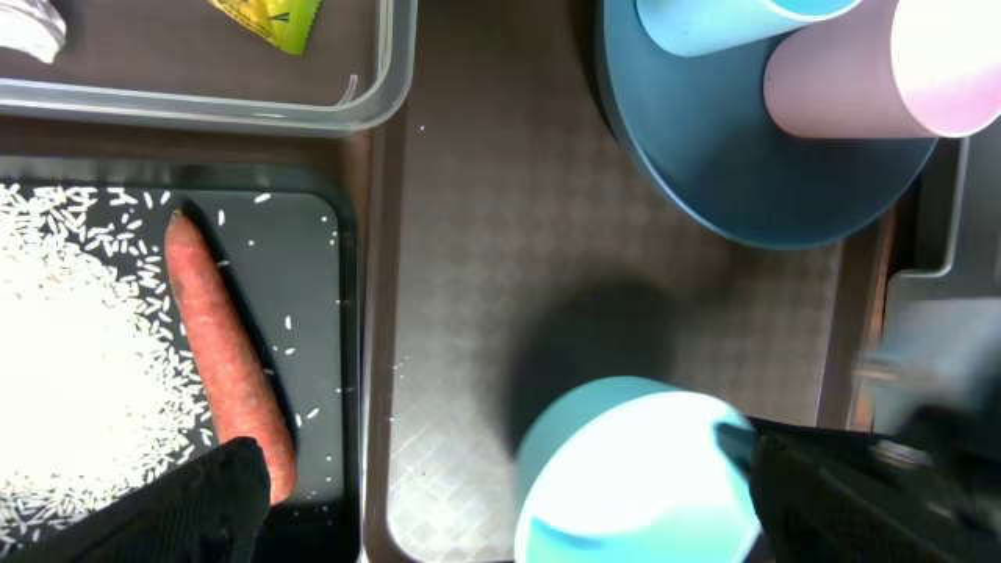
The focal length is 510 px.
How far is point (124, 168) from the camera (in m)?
0.21
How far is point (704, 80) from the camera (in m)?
0.27
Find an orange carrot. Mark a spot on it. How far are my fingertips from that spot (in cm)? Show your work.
Where the fingertips would meet: pixel (499, 462), depth ≈ 9.5 cm
Orange carrot: pixel (235, 380), depth ≈ 21.6 cm
Ahead = object depth - fingertip depth = 21.6 - 9.5 = 12.1 cm
Right of the fingertips ≈ -11.4 cm
Down from the fingertips ≈ 0.8 cm
Straight-line distance = √(ahead² + right² + down²) = √(12.1² + (-11.4)² + 0.8²) = 16.6 cm
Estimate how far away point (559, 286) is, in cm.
26.9
